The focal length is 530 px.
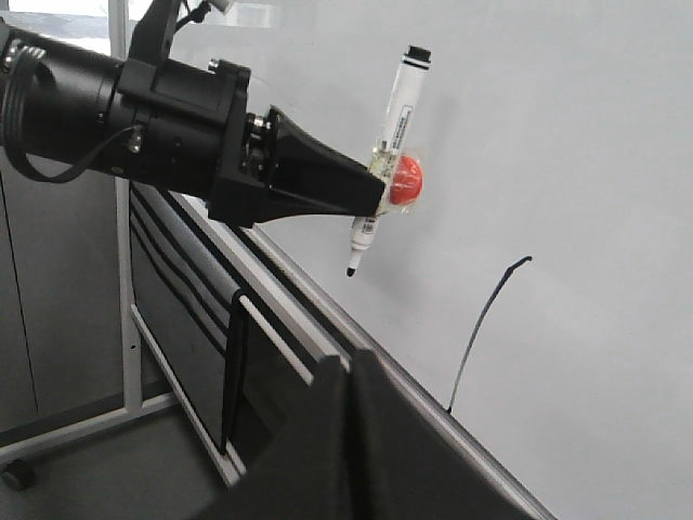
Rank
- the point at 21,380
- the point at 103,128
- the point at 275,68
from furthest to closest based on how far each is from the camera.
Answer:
1. the point at 21,380
2. the point at 275,68
3. the point at 103,128

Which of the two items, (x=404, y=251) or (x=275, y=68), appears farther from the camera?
(x=275, y=68)

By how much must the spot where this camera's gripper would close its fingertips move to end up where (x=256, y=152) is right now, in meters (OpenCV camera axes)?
(-0.046, -0.078, 0.139)

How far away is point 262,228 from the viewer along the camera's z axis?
1.821 ft

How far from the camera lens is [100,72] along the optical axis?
0.772 ft

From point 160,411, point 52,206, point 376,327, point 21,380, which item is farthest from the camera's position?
point 160,411

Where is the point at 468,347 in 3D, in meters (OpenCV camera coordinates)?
(0.077, 0.065, 0.348)

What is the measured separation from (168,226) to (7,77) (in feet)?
1.874

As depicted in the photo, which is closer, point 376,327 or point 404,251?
point 404,251

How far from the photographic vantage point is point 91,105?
23.3 cm

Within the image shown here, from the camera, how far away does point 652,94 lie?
23.3 cm

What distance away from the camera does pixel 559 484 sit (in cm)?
31.1

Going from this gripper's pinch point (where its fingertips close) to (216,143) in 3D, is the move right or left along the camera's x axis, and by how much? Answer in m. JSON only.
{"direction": "left", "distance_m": 0.063}

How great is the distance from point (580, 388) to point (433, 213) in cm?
13.6

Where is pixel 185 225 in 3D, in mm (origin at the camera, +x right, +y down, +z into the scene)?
(-226, -31, 726)

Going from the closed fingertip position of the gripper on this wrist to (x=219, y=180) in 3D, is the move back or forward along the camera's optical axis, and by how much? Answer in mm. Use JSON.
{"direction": "forward", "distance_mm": 94}

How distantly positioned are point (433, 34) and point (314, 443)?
0.982ft

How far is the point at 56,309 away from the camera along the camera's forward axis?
1018 mm

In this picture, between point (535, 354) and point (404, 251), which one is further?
point (404, 251)

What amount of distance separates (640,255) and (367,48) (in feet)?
0.745

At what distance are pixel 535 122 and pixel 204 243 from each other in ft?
1.679

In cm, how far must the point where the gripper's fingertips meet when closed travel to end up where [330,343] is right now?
37.7

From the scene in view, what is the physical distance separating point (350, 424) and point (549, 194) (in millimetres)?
223

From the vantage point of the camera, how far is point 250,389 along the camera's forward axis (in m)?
0.688

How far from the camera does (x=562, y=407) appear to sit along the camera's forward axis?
29.9cm

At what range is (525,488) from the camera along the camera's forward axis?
33.5cm

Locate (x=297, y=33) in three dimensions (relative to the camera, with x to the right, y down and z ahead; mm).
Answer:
(-44, -178, 442)
